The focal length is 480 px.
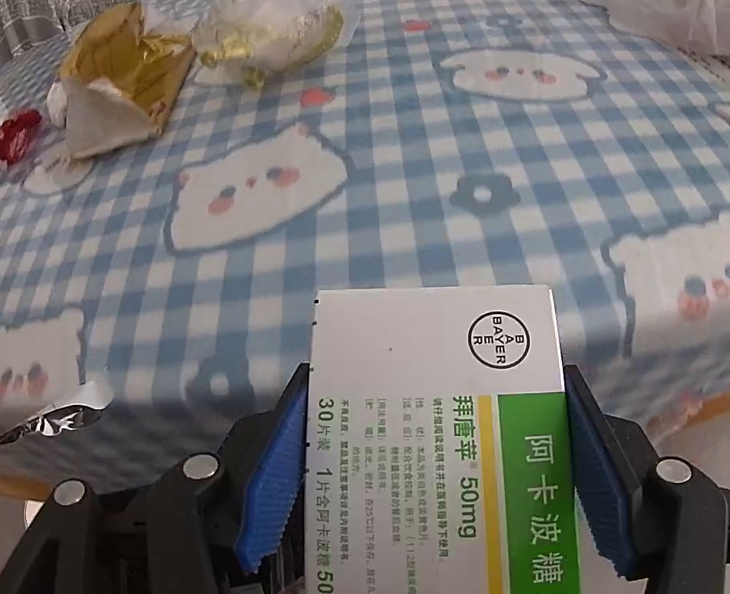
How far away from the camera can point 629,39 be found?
0.944 ft

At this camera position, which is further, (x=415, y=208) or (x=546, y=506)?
(x=415, y=208)

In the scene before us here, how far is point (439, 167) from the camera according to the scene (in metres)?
0.232

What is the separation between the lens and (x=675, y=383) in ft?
0.735

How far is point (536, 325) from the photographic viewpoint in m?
0.110

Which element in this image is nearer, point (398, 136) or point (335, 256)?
point (335, 256)

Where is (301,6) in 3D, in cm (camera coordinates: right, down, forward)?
(-4.9, -18.9, 27.2)

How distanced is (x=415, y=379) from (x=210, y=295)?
13.4 centimetres

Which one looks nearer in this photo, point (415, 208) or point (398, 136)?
point (415, 208)

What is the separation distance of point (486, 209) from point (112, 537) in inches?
7.65

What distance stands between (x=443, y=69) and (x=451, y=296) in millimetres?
228

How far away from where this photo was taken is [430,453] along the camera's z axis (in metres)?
0.099

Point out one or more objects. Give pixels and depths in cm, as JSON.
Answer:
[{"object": "box", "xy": [443, 481], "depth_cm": 9.5}]

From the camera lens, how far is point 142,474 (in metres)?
0.271

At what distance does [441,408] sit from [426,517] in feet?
0.081

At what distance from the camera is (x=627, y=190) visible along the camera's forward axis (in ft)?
0.669

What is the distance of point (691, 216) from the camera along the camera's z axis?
18.8 centimetres

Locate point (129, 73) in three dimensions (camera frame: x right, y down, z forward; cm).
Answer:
(-20.4, -17.7, 33.1)
